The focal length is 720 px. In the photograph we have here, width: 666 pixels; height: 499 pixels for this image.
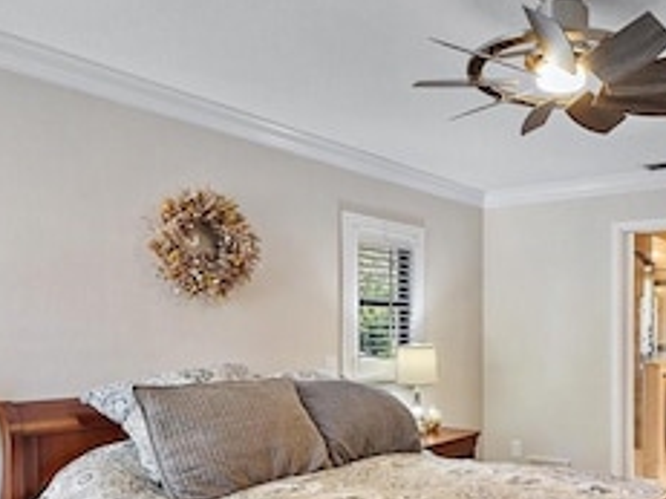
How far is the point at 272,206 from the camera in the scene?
4.16 metres

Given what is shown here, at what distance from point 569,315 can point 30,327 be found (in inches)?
130

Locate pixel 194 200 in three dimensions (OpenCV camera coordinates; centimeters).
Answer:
(-59, -20, 381)

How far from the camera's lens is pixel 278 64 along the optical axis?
3.30 m

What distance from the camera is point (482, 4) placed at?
2517 mm

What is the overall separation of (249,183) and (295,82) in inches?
30.0

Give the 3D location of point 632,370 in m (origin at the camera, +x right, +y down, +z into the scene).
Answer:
(2.10, 0.84, 4.67)

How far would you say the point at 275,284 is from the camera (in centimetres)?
411

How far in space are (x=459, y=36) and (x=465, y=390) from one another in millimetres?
3157

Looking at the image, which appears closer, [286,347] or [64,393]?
[64,393]

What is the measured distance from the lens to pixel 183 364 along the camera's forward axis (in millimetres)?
3711

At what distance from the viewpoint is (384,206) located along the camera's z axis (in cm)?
477

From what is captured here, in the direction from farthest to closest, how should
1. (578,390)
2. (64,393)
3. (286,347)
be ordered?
(578,390) → (286,347) → (64,393)

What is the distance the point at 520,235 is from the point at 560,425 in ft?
4.77

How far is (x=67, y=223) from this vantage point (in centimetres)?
343

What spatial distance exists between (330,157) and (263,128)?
1.57ft

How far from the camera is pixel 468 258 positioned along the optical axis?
17.7 feet

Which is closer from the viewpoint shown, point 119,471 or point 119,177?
point 119,471

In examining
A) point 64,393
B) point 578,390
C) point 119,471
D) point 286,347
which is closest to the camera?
point 119,471

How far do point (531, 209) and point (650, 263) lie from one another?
2114 millimetres

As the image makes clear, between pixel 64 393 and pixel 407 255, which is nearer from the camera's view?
pixel 64 393

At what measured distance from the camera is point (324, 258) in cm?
436

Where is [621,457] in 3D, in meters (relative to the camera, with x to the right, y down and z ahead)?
(2.01, 1.45, 4.62)
